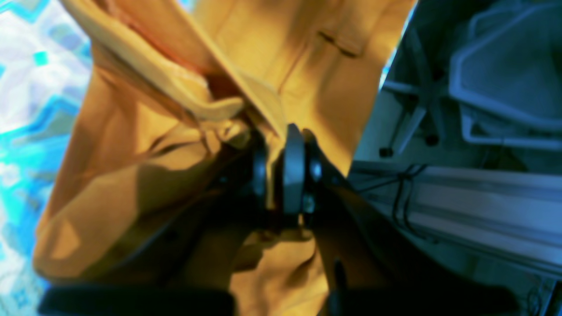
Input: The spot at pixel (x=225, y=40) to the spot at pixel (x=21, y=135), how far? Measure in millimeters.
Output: 123
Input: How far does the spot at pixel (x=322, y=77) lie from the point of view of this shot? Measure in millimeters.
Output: 196
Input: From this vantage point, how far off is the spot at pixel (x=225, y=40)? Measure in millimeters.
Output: 150
